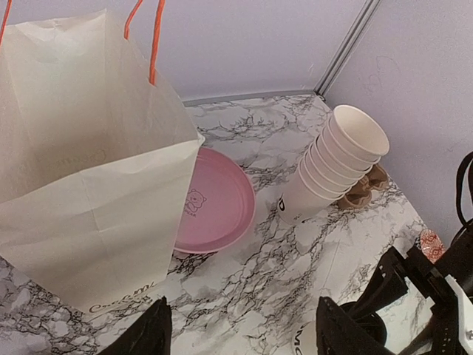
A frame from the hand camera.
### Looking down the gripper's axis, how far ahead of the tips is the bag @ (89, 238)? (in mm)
28 millimeters.

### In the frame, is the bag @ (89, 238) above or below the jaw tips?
Above.

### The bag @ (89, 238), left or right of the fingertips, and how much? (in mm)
81 millimeters to the left.

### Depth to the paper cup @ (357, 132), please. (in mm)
318 millimeters.

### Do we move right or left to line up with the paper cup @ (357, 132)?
Right.

